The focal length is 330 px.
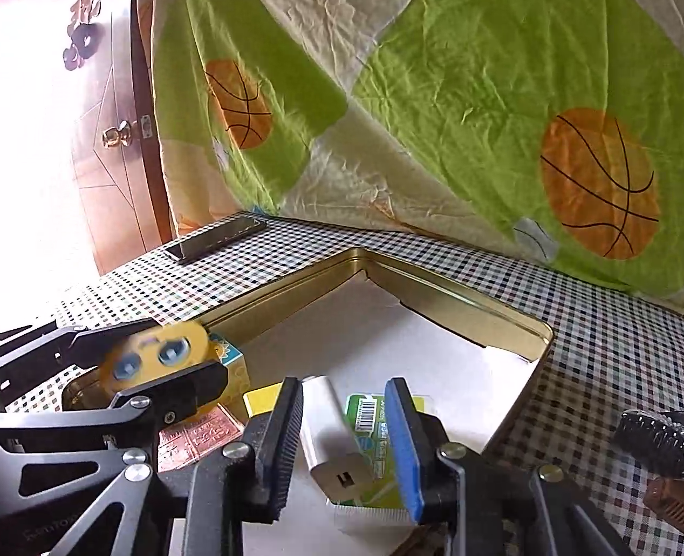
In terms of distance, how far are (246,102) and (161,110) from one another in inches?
8.63

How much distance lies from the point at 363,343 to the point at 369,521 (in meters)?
0.150

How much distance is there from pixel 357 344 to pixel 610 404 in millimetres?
216

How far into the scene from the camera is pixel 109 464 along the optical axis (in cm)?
6.1

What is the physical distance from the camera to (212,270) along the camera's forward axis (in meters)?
0.399

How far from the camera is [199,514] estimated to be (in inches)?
1.99

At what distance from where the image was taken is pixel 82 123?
726mm

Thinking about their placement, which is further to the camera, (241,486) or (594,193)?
(594,193)

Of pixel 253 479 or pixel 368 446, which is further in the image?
pixel 368 446

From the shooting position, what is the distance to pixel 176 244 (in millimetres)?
476

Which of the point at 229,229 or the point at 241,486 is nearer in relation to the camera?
the point at 241,486

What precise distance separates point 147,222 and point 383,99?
632 millimetres

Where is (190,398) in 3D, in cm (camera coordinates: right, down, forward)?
(-5.9, 4.6, 11.4)

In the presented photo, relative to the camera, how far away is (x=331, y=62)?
0.366 m

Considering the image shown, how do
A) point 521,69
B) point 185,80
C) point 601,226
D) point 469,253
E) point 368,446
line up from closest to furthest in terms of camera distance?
point 368,446, point 521,69, point 601,226, point 469,253, point 185,80

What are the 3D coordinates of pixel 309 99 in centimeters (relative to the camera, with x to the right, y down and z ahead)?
(-4.4, -25.1, 41.5)

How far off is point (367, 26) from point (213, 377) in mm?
398

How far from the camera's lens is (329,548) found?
0.121 meters

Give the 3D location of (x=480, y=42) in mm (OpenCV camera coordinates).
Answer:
(144, -250, 261)

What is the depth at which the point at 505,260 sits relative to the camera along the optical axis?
384 millimetres

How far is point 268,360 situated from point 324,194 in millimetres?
297

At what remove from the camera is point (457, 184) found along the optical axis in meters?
0.372

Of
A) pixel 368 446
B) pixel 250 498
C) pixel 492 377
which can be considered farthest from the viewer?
pixel 492 377
